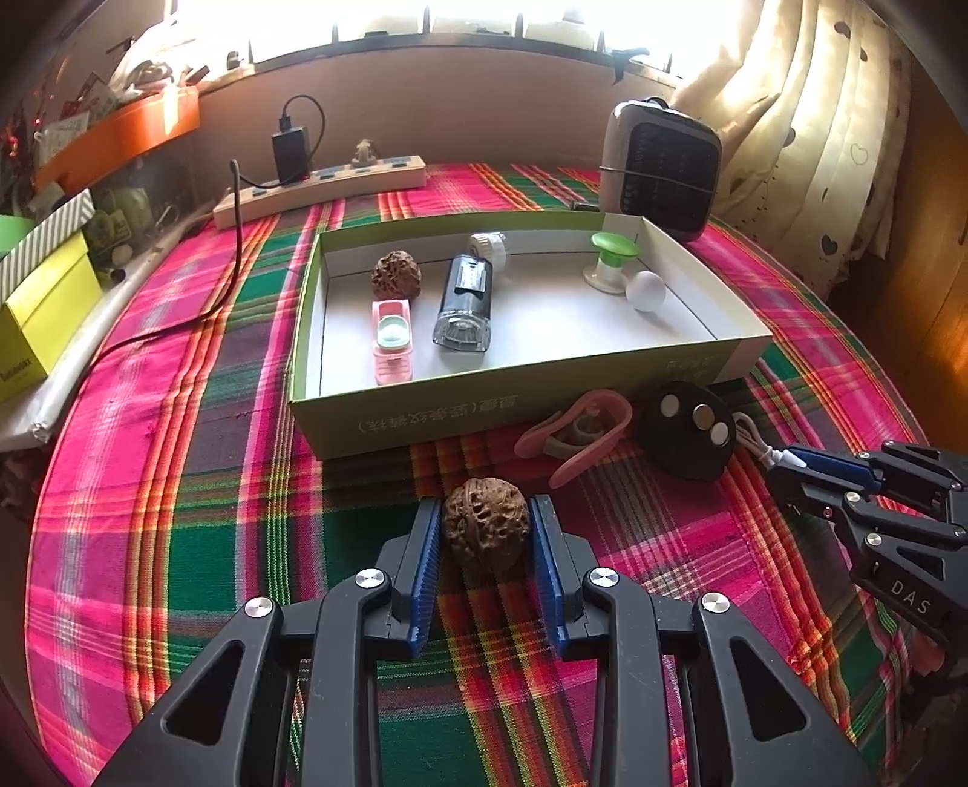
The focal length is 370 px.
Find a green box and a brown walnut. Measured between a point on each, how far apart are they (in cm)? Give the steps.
Green box: at (484, 418), depth ≈ 14.4 cm
Brown walnut: at (486, 535), depth ≈ 10.4 cm
Offset in the image plane ≈ 3.4 cm
Depth offset = 14.4 − 10.4 = 4.0 cm
Distance = √(offset in the image plane² + depth offset²) = √(3.4² + 4.0²) = 5.2 cm
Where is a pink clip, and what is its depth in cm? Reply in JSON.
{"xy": [575, 433], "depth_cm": 14.0}
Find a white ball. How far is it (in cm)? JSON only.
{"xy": [645, 290], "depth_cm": 20.5}
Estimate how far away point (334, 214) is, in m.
0.309
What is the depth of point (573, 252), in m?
0.258
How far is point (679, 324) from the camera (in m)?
0.214
